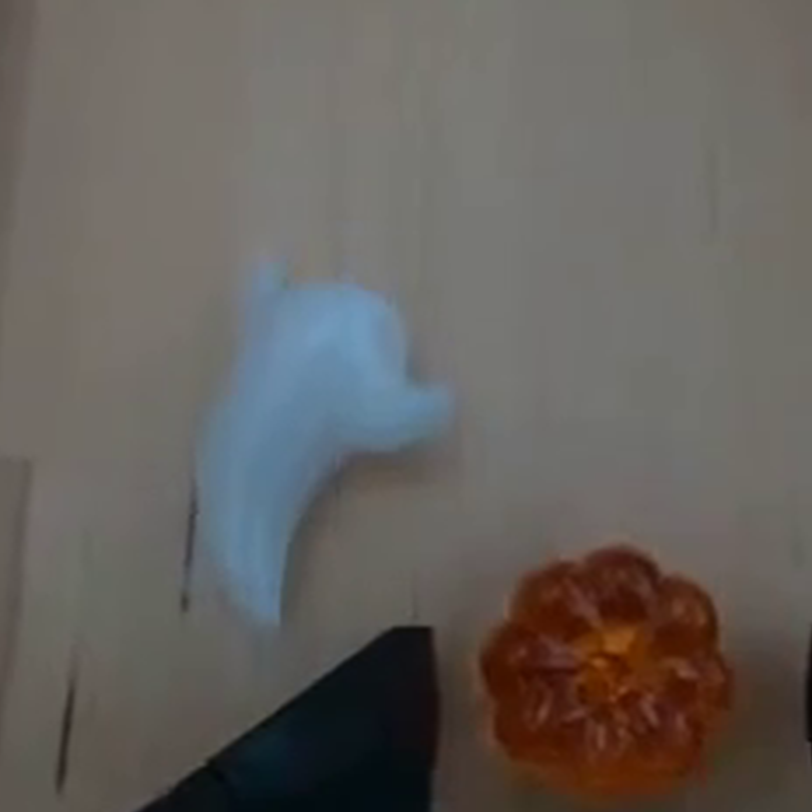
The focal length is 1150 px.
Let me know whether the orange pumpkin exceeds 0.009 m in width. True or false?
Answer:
true
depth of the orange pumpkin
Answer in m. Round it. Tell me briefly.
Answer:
I'd say 0.10 m.
